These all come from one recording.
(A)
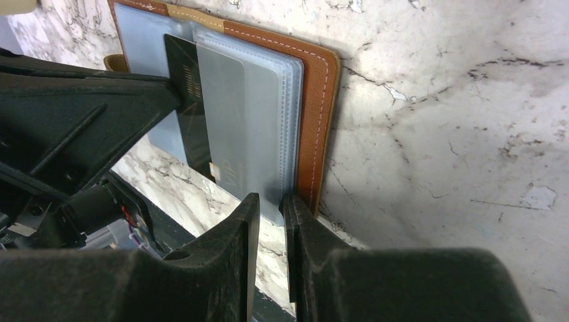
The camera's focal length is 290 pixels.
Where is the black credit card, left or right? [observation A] Left.
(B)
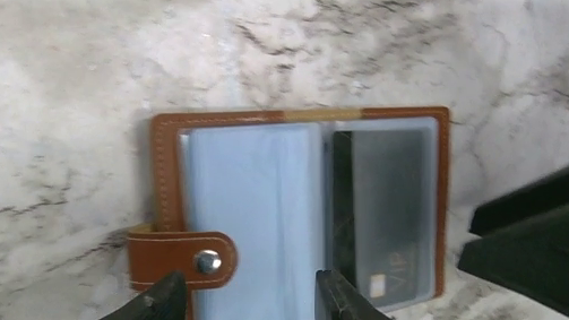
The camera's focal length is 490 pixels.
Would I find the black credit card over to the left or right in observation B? Right.
